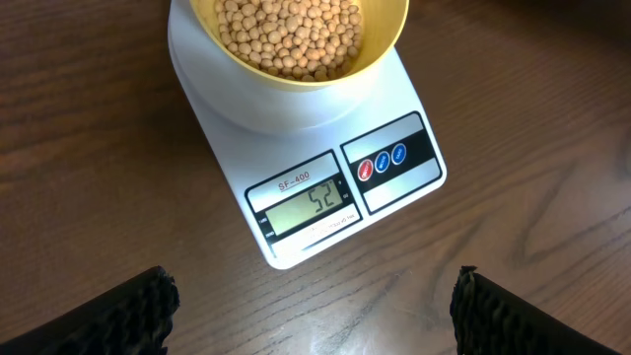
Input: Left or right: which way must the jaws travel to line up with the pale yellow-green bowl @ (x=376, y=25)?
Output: right
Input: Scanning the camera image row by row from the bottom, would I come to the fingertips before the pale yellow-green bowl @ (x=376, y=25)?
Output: yes
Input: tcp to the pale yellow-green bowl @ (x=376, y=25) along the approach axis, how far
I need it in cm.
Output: 15.3 centimetres
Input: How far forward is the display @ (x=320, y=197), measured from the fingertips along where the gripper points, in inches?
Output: 4.9 inches
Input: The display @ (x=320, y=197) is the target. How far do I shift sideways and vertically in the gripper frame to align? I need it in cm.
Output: right: 0.2 centimetres; down: 4.0 centimetres
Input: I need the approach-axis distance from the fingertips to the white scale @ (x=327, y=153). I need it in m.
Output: 0.140 metres
